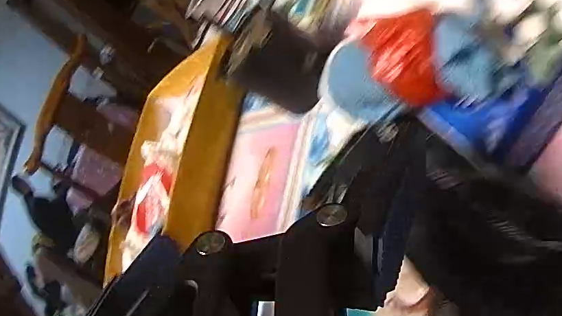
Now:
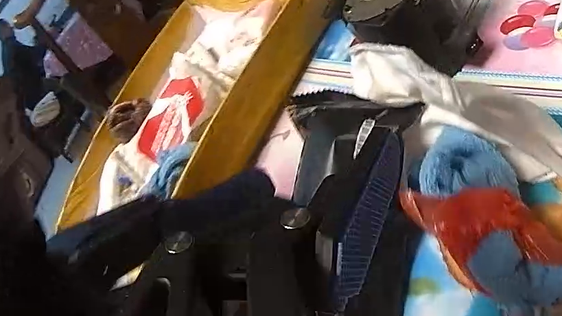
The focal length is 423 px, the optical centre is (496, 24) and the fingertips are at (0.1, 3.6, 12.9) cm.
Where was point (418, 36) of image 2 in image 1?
[280, 73]
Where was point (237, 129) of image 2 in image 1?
[195, 190]
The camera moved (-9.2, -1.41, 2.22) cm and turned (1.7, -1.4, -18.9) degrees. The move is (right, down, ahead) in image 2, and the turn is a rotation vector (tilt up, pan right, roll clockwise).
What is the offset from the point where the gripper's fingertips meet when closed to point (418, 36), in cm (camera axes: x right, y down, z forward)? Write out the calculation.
Match in image 1: (280, 73)
Lens distortion: too large to triangulate
Depth by eye: about 21.5 cm
Right of the camera = (x - centre x) * depth / focal length = (418 - 496) * 21.5 / 423 = -4.0 cm
Down from the camera = (y - centre y) * depth / focal length = (36 - 24) * 21.5 / 423 = 0.6 cm
Offset = (right, down, depth) - fingertips = (-4.0, 0.6, 21.5) - (0.1, 3.6, 12.9) = (-4.1, -3.0, 8.6) cm
Is that point where the fingertips would close? no
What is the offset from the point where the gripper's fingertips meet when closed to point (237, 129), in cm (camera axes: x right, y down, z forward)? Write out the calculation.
Match in image 1: (195, 190)
Lens distortion: too large to triangulate
Depth by eye: about 23.3 cm
Right of the camera: about -16.9 cm
Down from the camera: about 6.8 cm
Offset = (right, down, depth) - fingertips = (-16.9, 6.8, 23.3) - (0.1, 3.6, 12.9) = (-17.0, 3.2, 10.4) cm
Is that point where the fingertips would close? no
